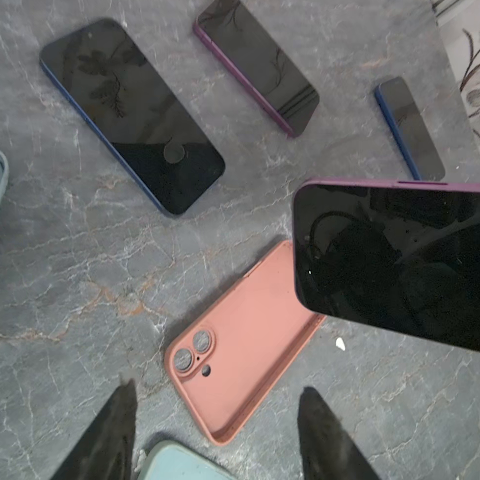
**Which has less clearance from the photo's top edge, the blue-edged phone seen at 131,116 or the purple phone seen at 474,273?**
The blue-edged phone

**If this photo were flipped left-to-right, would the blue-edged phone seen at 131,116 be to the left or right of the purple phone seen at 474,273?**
Right

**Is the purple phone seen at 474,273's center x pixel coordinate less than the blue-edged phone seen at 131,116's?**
No

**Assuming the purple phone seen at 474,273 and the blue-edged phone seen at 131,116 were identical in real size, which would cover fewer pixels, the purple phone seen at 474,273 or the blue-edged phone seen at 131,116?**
The blue-edged phone

